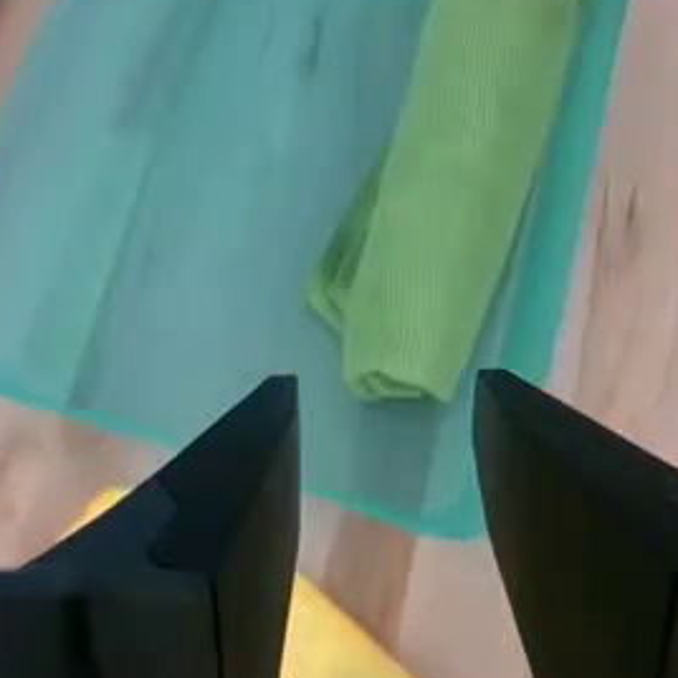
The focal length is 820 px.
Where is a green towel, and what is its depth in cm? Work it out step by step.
Position in the image: (464, 183)
Edge pixels: (401, 109), (539, 165)
Size in the image = sqrt((539 - 401)**2 + (165 - 109)**2) = 149 px
Physical size ~ 5.2 cm
Distance = focal length * physical size / size in the image = 820 * 5.2 / 149 = 28.6 cm
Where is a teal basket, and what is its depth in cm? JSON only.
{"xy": [122, 236], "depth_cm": 31.3}
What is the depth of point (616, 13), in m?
0.34
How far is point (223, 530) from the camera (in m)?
0.06
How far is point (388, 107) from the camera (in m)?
0.33
